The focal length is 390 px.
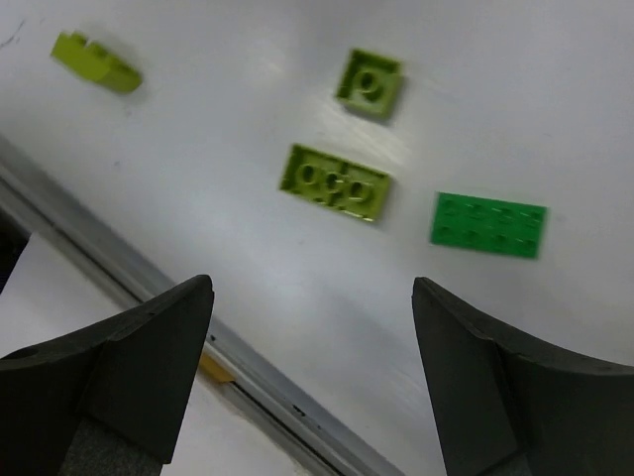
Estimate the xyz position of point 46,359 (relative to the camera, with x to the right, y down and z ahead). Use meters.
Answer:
(-0.051, 0.022, 0.070)

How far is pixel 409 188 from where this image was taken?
0.815ft

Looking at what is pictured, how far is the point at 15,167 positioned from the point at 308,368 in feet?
0.96

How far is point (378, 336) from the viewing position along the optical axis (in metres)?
0.26

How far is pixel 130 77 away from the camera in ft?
0.91

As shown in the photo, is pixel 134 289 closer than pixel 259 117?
No

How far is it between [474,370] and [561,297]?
7.21 inches

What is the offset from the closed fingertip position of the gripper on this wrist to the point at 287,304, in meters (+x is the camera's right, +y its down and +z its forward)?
(-0.021, 0.030, 0.126)

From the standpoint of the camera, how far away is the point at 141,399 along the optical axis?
9.4 centimetres

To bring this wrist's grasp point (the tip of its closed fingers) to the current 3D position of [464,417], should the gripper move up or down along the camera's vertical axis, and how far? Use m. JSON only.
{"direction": "down", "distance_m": 0.025}

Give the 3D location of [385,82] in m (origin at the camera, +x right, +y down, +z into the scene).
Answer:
(0.036, -0.090, 0.230)

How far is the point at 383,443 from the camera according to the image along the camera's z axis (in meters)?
0.27

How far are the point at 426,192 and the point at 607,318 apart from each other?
0.13 m

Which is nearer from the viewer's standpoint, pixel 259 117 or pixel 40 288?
pixel 259 117

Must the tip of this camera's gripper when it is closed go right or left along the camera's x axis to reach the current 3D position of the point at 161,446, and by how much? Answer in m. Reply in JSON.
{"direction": "left", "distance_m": 0.039}

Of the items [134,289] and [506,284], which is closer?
[506,284]

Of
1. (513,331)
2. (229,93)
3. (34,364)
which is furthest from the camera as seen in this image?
(229,93)

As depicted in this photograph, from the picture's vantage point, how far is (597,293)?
228mm

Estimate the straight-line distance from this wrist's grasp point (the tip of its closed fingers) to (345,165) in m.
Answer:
0.11

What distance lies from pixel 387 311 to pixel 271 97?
16.4cm

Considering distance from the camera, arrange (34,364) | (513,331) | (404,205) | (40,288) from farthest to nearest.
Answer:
(40,288) > (404,205) > (513,331) > (34,364)

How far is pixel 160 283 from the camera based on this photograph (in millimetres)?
298

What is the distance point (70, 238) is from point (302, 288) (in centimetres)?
20.0

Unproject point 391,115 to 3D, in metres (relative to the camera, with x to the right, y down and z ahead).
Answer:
(0.042, -0.076, 0.247)

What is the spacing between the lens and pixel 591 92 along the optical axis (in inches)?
8.66

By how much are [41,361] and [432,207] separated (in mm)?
218

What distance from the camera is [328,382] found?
27.3cm
